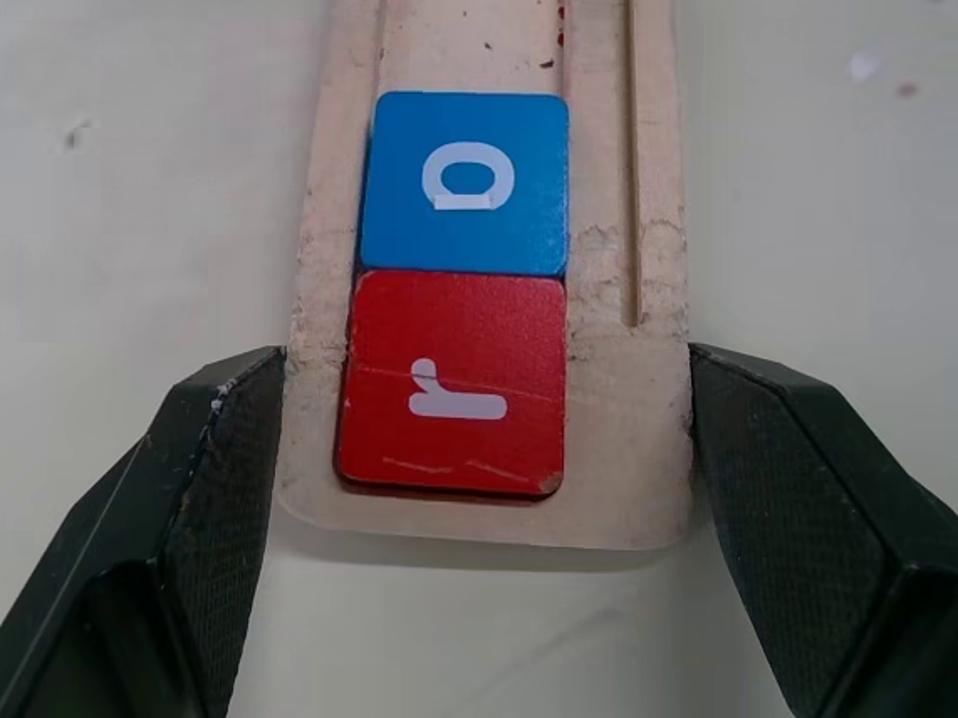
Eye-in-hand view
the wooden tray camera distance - 117 mm.
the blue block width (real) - 30 mm.
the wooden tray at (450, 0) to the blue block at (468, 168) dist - 38 mm.
